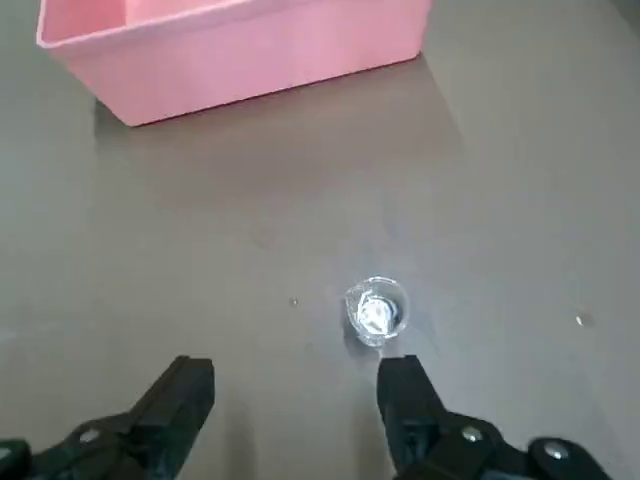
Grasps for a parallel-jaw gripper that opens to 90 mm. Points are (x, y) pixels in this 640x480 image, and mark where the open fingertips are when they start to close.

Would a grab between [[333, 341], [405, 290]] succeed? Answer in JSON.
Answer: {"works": true}

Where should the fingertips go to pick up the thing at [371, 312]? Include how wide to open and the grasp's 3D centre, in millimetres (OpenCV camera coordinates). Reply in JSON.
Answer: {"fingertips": [[344, 337], [396, 296]], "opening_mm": 48, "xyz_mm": [34, 52, 280]}

